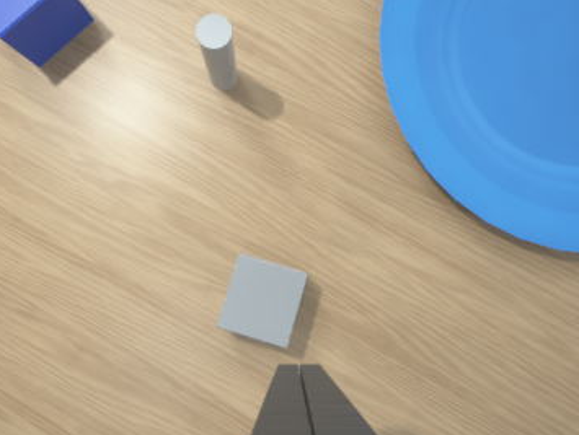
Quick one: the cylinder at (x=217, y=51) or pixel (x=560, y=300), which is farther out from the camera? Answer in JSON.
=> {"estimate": "pixel (x=560, y=300)"}
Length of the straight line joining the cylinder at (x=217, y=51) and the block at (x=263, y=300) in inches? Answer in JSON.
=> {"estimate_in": 5.3}
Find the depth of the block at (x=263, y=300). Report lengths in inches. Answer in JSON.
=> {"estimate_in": 10.0}
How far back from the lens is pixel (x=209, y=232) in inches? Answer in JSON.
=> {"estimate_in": 10.9}
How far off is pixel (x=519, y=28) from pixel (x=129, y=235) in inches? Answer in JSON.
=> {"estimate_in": 10.9}
